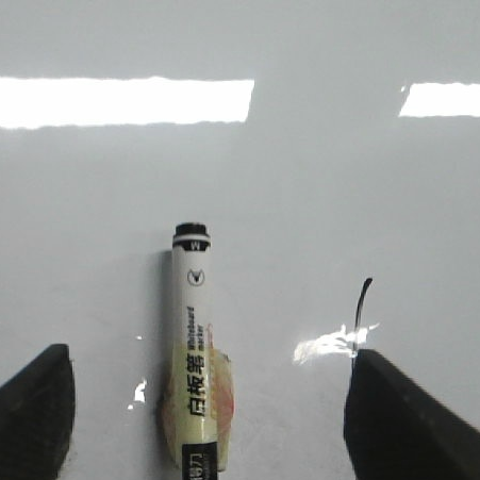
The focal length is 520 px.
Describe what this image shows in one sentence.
A whiteboard marker lies across a yellow and reddish object on a shiny light grey surface, with dark gripper fingers at the lower left and right and bright light reflections above.

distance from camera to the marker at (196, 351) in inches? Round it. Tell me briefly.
Roughly 7 in from the viewpoint.

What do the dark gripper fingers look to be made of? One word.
Rubber

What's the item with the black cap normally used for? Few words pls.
Writing on whiteboards

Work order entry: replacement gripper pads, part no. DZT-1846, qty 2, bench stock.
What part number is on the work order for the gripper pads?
The part number is DZT-1846.

